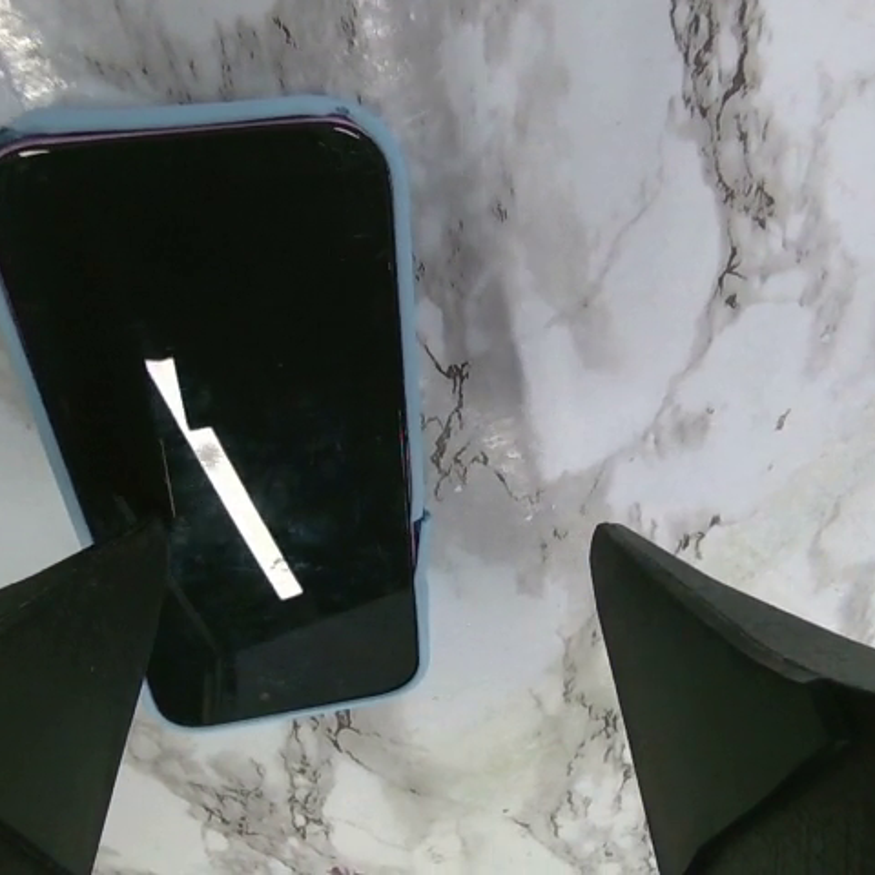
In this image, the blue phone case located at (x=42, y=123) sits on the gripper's left.
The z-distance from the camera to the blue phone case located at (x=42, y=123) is 0.115 m.
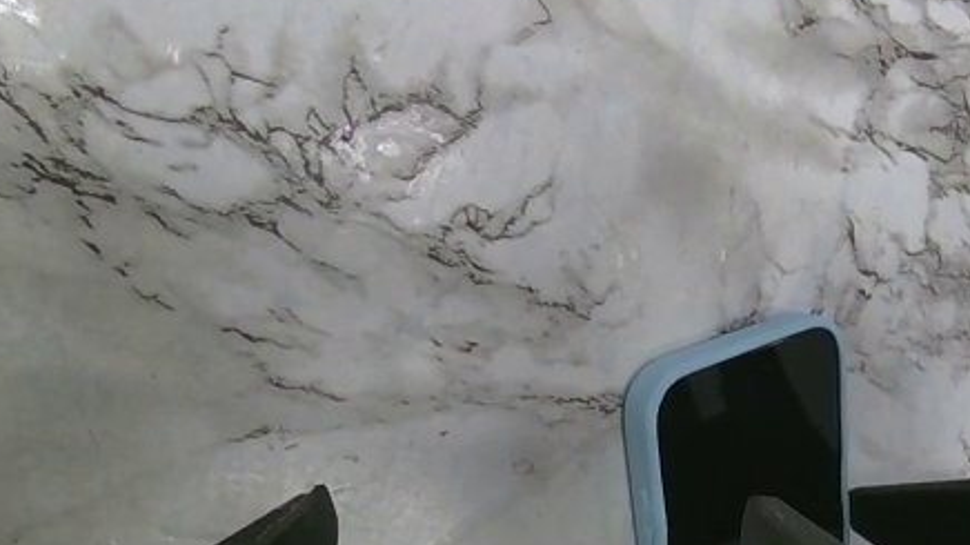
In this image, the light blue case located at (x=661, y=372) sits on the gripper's right.
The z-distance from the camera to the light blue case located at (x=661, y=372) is 0.226 m.
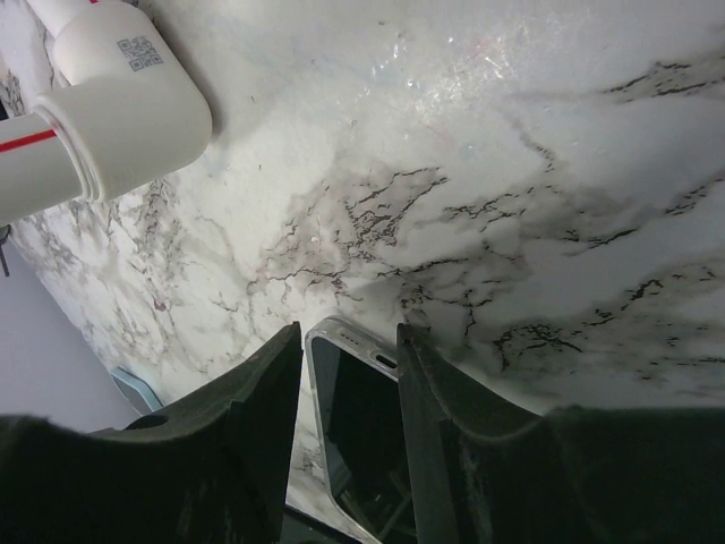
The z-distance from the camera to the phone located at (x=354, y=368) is 0.164 m.
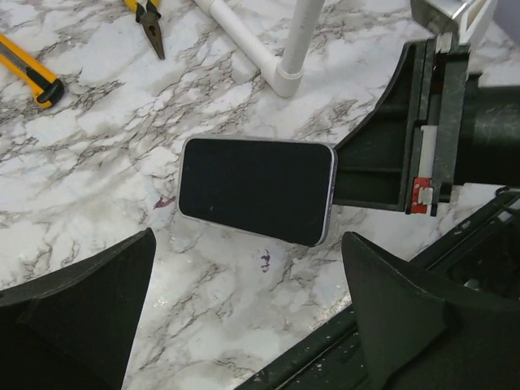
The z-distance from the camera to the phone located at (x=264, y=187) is 0.233 m.
